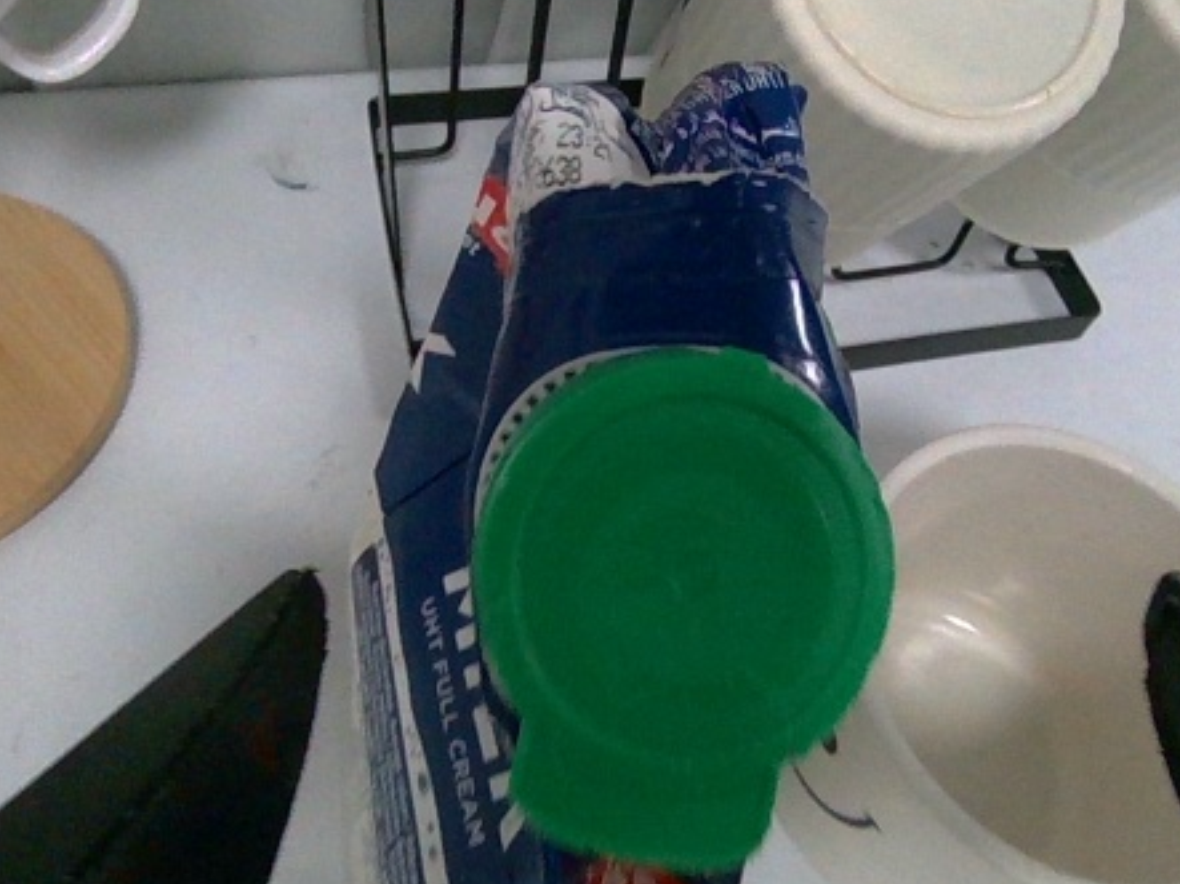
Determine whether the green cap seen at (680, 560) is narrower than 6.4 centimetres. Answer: Yep
